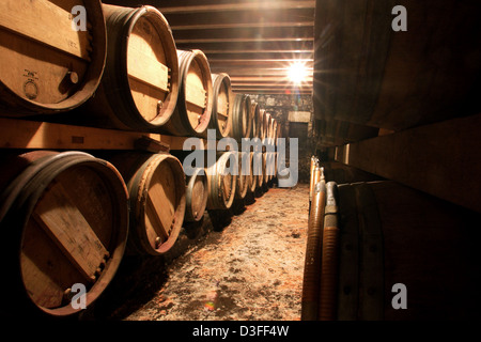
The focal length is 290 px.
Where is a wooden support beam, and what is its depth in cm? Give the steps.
Location: (241, 17)
Endpoints: (167, 19), (313, 15)
Span in the image = sqrt((313 - 167)^2 + (19 - 15)^2) = 146 px
True span: about 122.6 cm
Distance from the camera = focal length * true span / span in the image = 290 * 122.6 / 146 = 243.5 cm
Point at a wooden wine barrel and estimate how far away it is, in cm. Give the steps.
Location: (135, 73)
Endpoints: (125, 129), (146, 5)
Span in the image = sqrt((146 - 125)^2 + (129 - 5)^2) = 126 px
True span: about 63.8 cm
Distance from the camera = focal length * true span / span in the image = 290 * 63.8 / 126 = 146.8 cm
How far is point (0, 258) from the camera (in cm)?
96.2
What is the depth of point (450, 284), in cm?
77.7
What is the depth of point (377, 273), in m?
0.844
